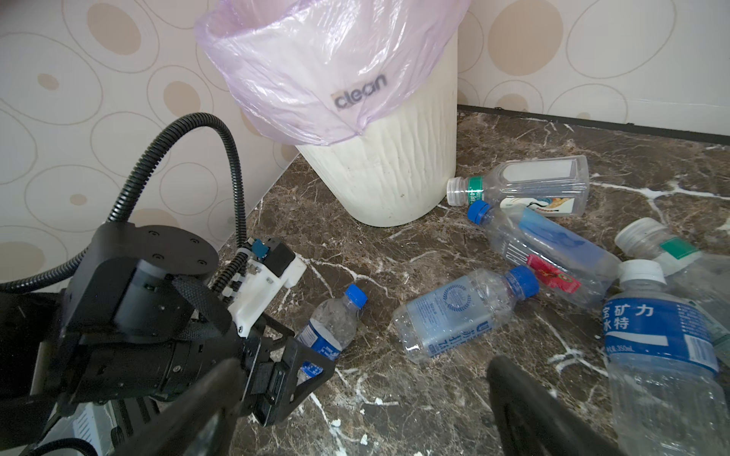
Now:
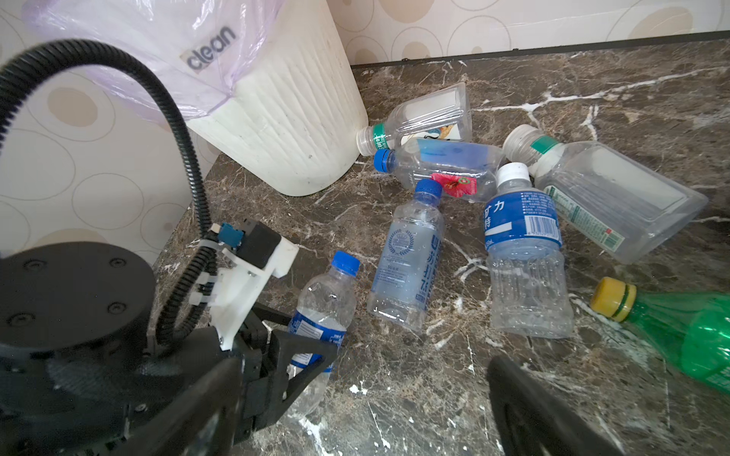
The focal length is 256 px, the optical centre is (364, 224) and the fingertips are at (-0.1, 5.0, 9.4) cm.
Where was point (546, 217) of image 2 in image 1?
[708, 343]
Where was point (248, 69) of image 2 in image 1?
[385, 114]
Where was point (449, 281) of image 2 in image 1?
[542, 366]
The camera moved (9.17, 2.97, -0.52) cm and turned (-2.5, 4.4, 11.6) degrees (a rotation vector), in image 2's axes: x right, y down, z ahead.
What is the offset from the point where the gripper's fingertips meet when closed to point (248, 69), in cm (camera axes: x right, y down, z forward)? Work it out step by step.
Same point in image 1: (385, 114)
Lens distortion: small
Corrected for the turn = (385, 114) rotated by (2.5, -4.4, -11.6) degrees = (342, 101)
Disparity in x = 342 - 248 = 94 px
Pixels from centre = 342 - 364 = -22 px
Depth = (focal length * move right - pixels from centre * move ahead) / disparity = (256 * 9.17 - (-22) * (-0.52)) / 94 = (2347.52 - 11.44) / 94 = 2336.08 / 94 = 24.9 cm
Right of the camera ~ -11.4 cm
Down from the camera ~ -14.2 cm
Offset = (right, down, depth) - fingertips = (-11.4, -14.2, 24.9) - (-0.1, 5.0, 9.4) = (-11.3, -19.2, 15.5) cm
Between the fingers? no
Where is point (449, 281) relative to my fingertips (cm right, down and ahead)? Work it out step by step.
Same point in image 1: (542, 366)
Lens distortion: small
Corrected for the turn = (542, 366) rotated by (2.5, -4.4, -11.6) degrees = (533, 311)
Disparity in x = 533 - 449 = 84 px
Pixels from centre = 533 - 364 = 169 px
Depth = (focal length * move right - pixels from centre * move ahead) / disparity = (256 * 9.17 - 169 * (-0.52)) / 84 = (2347.52 - (-87.88)) / 84 = 2435.4 / 84 = 29.0 cm
Right of the camera ~ 9.7 cm
Down from the camera ~ 6.0 cm
Offset = (right, down, depth) - fingertips = (9.7, 6.0, 29.0) - (-0.1, 5.0, 9.4) = (9.8, 1.0, 19.6) cm
Between the fingers? no
